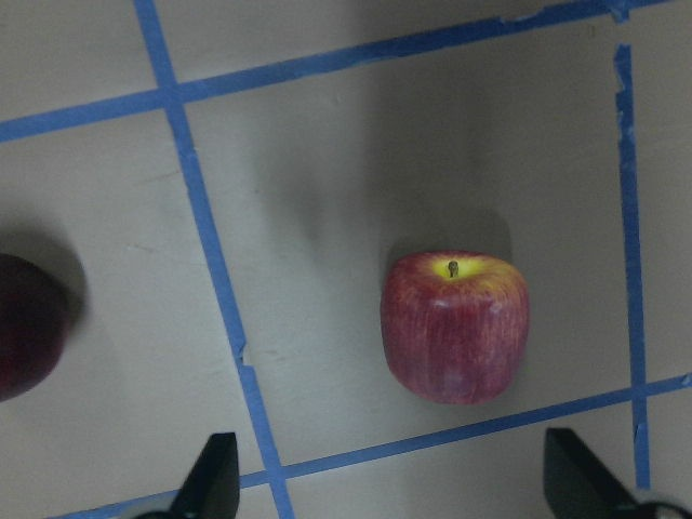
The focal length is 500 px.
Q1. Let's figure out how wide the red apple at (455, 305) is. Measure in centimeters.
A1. 7.0 centimeters

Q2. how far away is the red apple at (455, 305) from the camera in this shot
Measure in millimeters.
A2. 227 millimeters

